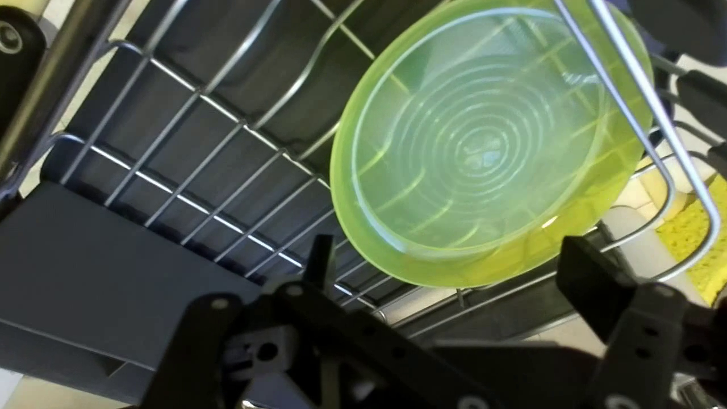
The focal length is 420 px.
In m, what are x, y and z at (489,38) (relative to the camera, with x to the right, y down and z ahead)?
(0.067, -0.091, 0.226)

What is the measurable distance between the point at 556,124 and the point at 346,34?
0.141 meters

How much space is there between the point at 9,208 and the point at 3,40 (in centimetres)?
10.2

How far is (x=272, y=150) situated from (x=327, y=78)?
6.5cm

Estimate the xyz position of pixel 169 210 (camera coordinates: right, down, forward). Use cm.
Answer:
(-14.9, 0.3, 31.7)

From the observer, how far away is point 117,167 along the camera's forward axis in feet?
0.948

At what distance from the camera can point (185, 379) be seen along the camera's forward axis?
0.083 m

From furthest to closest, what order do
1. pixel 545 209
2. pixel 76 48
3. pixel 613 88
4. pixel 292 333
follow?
pixel 545 209 → pixel 613 88 → pixel 76 48 → pixel 292 333

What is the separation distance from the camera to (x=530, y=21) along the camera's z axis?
0.720 ft

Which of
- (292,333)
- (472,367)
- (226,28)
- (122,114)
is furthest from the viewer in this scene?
(122,114)

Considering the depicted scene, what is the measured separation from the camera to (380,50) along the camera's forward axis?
0.237 meters

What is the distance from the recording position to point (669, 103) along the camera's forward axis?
0.888ft

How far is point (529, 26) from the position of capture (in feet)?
0.727

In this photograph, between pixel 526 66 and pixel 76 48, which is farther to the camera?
pixel 526 66

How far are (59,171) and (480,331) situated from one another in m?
0.333

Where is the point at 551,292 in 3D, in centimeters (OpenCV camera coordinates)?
(14.1, 6.6, 31.6)

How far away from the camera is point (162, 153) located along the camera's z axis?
283 millimetres

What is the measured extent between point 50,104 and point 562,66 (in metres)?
0.255

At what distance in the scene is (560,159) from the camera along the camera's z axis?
0.278 metres

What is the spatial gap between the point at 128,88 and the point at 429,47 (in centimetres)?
17.8

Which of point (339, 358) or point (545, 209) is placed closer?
point (339, 358)

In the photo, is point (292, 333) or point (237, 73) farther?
point (237, 73)

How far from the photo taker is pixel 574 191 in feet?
0.961
